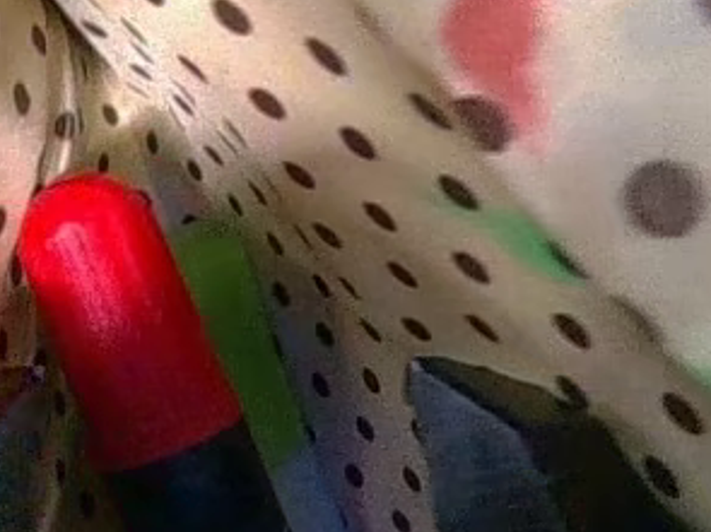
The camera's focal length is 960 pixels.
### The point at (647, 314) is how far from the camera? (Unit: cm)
Approximately 7 cm.

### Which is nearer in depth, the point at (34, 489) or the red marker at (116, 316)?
Going with the point at (34, 489).

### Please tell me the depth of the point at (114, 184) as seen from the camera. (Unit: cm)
Its depth is about 12 cm.

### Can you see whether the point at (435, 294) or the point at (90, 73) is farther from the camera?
I think the point at (90, 73).

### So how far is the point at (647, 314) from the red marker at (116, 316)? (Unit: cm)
~6 cm

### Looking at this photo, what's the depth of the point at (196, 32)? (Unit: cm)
I'd estimate 10 cm.

